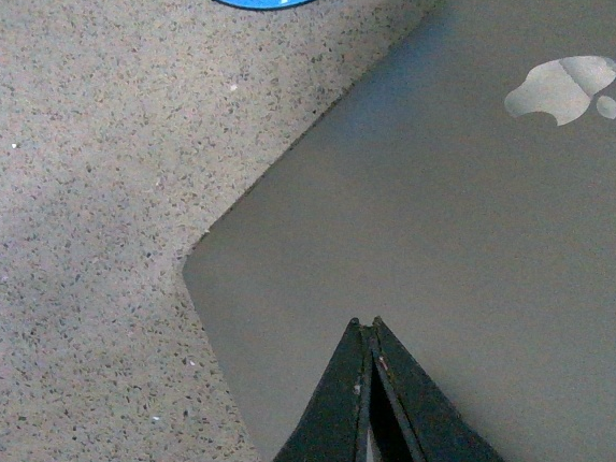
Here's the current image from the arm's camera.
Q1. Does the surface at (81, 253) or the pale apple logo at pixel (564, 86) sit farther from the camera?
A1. The farther one is the surface at (81, 253).

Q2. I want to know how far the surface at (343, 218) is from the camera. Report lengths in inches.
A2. I'd estimate 8.3in.

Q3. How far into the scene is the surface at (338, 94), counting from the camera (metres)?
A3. The depth is 0.230m.

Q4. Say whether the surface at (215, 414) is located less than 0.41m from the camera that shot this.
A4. Yes.

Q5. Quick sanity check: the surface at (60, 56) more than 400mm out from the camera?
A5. No.

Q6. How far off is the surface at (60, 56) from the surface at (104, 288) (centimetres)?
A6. About 15.4cm apart.

